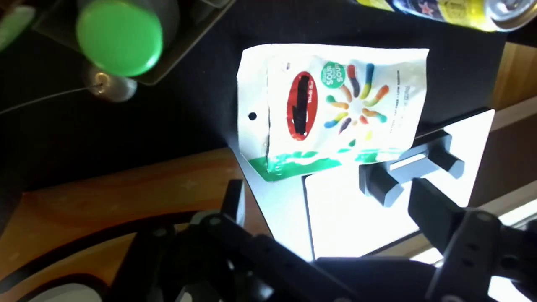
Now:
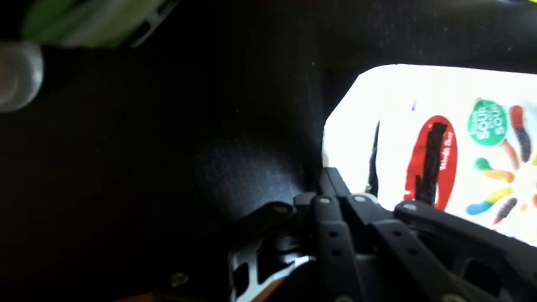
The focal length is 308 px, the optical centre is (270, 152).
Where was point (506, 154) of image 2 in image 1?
[344, 93]
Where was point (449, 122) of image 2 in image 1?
[311, 75]
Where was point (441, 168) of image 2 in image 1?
[308, 102]
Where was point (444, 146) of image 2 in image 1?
[309, 89]
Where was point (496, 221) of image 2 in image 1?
[340, 132]
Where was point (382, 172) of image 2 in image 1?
[272, 105]
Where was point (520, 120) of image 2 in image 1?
[353, 73]
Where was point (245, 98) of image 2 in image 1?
[191, 65]
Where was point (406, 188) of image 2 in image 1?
[287, 113]
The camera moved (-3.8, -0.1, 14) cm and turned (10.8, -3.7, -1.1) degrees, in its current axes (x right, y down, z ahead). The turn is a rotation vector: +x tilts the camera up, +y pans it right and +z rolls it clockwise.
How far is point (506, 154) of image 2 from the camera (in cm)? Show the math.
In image 1: (344, 93)
Lens distortion: small
With the camera's turn undone = (344, 93) rotated by (-10.8, 3.7, 1.1) degrees = (365, 153)
Disparity in x = 365 − 506 = -141 px
Pixels from centre = 365 − 270 = 95 px
Depth = (focal length × move right − pixels from centre × move ahead) ÷ disparity = (308 × (-3.8) − 95 × 14) ÷ (-141) = (-1170.4 − 1330) ÷ (-141) = -2500.4 ÷ (-141) = 17.7 cm
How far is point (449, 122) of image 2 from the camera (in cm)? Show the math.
In image 1: (311, 75)
Lens distortion: small
With the camera's turn undone = (311, 75) rotated by (-10.8, 3.7, 1.1) degrees = (331, 135)
Disparity in x = 331 − 449 = -118 px
Pixels from centre = 331 − 270 = 61 px
Depth = (focal length × move right − pixels from centre × move ahead) ÷ disparity = (308 × (-3.8) − 61 × 14) ÷ (-118) = (-1170.4 − 854) ÷ (-118) = -2024.4 ÷ (-118) = 17.2 cm
